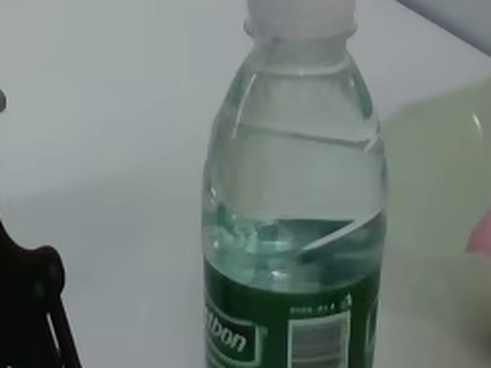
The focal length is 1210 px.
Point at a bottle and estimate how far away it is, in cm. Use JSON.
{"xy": [294, 177], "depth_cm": 36.8}
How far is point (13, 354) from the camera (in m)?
0.38
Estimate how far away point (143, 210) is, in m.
0.60
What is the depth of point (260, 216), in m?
0.37
